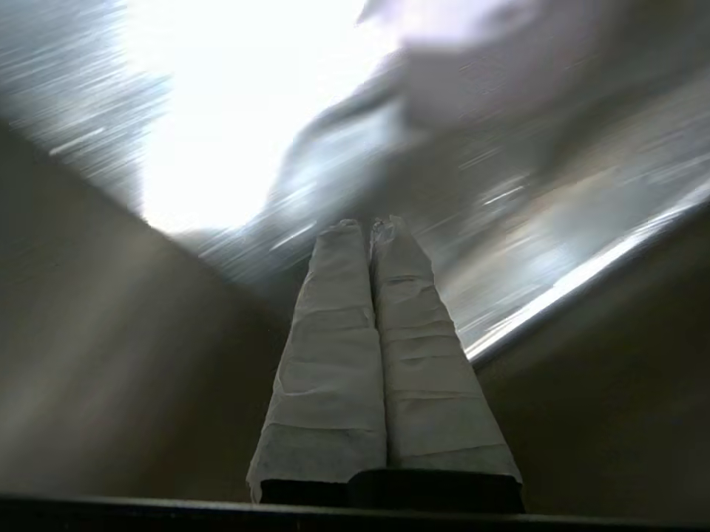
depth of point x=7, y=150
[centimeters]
approximately 27.5 cm
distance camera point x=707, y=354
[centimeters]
approximately 25.8 cm
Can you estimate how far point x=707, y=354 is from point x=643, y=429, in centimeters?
approximately 5.1 cm
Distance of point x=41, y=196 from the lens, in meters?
approximately 0.274 m
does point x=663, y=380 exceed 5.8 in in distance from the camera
yes
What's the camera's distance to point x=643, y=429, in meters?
approximately 0.254 m
